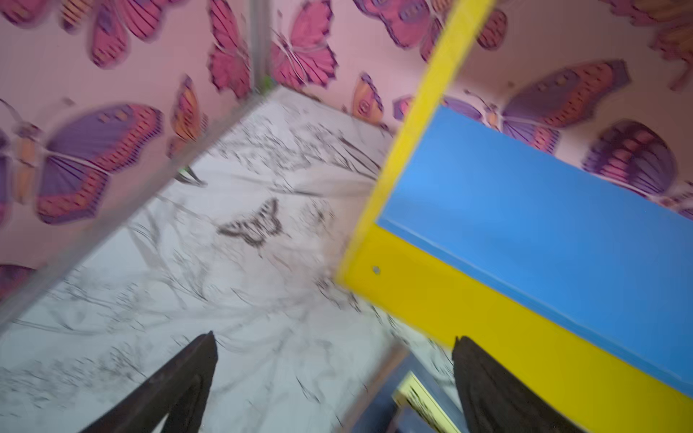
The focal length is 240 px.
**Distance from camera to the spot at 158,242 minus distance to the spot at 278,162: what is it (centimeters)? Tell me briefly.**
That's about -10.9 cm.

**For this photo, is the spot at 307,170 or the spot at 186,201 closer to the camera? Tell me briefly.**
The spot at 186,201 is the nearer one.

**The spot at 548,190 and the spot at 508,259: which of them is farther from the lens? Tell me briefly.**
The spot at 548,190 lies farther out.

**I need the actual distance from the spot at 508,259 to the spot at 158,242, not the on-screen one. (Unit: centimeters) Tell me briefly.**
35.7 cm or so.

